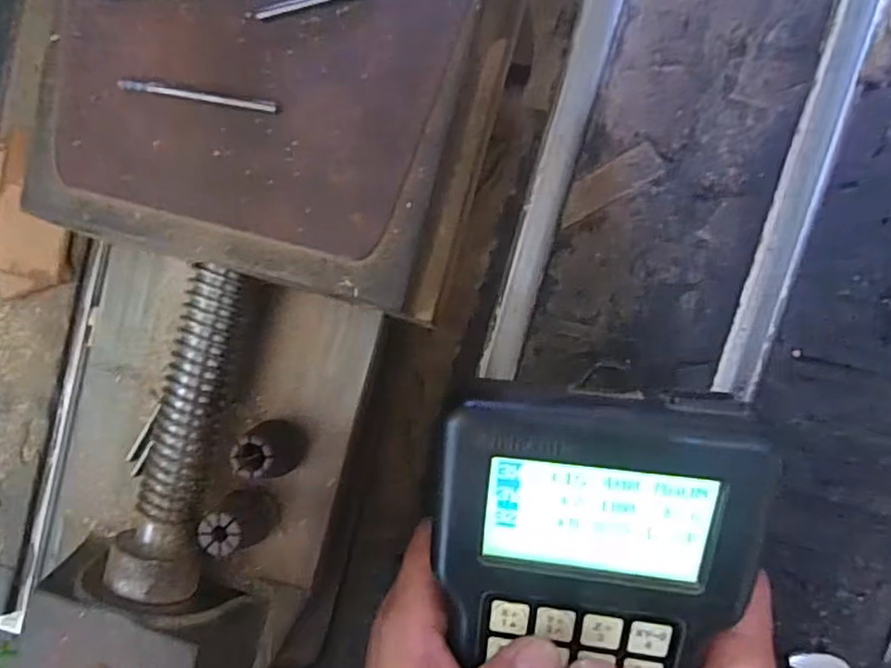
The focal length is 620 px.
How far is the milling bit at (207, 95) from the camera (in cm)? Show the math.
Edge pixels: (117, 83), (280, 109)
True span ≈ 4.8 cm
Span in pixels = √((280 - 117)² + (109 - 83)²) = 165 px
Depth = focal length · true span / span in pixels = 620 · 4.8 / 165 = 18.0 cm
